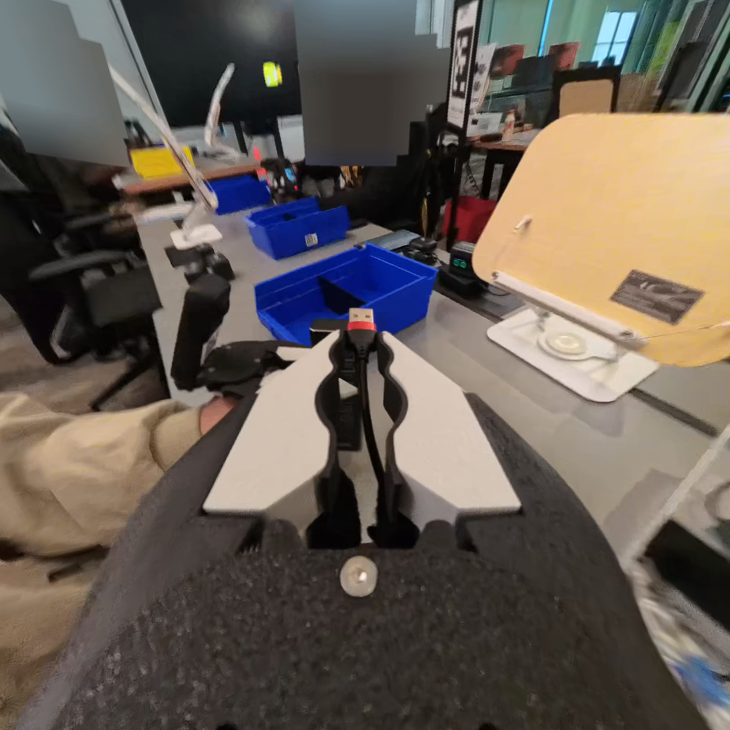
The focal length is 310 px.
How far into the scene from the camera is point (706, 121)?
0.320 metres

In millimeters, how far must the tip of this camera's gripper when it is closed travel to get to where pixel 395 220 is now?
1324

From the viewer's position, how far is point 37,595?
0.261 m

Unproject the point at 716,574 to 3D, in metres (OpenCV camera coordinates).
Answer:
(0.280, 0.166, 0.244)

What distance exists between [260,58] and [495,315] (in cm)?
378.9

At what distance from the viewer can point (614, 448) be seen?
38.8 centimetres

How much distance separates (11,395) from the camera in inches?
13.51

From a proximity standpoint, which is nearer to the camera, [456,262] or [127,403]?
[456,262]

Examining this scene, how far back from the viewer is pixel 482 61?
270.3 cm

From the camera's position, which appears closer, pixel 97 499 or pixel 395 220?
pixel 97 499

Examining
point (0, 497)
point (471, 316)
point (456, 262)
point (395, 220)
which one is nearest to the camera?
point (0, 497)

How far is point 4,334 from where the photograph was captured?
78.70 inches

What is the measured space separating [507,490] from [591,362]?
55.2cm

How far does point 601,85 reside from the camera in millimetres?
1936

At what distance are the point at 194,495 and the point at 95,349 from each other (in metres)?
1.364

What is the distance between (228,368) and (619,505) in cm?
44.2

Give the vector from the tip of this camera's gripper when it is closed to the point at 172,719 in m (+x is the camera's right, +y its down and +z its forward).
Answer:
(-0.022, 0.058, -0.115)

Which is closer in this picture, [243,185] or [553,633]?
[553,633]

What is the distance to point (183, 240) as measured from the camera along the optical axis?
3.755ft

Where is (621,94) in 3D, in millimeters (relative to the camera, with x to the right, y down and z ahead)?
(2136, -2253, 2555)

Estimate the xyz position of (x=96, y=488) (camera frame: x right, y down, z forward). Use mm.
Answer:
(-260, 119, 296)

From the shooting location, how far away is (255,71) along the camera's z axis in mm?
2915

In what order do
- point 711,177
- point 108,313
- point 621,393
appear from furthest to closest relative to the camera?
point 108,313
point 621,393
point 711,177

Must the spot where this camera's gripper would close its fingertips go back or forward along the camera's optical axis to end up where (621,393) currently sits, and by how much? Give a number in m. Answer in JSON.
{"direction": "forward", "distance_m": 0.296}

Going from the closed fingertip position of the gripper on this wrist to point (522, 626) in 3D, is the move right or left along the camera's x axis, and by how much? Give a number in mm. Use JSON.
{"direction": "right", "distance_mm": 23}

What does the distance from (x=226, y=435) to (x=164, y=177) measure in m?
2.089

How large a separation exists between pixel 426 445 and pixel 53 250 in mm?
1579
